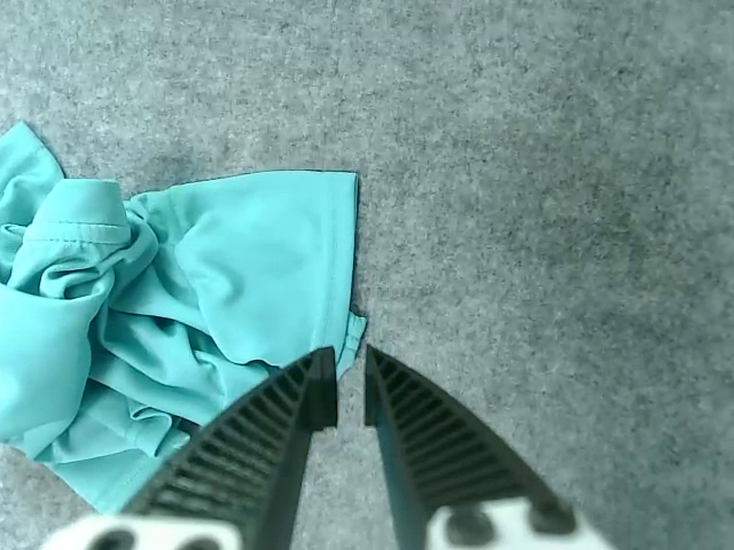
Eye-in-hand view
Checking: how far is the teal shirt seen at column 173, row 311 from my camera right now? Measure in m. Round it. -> Close to 0.25 meters.
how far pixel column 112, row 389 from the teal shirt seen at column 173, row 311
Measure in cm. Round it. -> roughly 5 centimeters
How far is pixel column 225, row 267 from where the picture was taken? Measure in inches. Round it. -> About 10 inches.
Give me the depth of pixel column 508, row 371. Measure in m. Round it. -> Looks like 0.27 meters.
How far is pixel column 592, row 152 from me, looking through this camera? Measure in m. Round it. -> Its depth is about 0.26 meters.
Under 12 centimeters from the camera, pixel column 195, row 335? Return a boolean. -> false
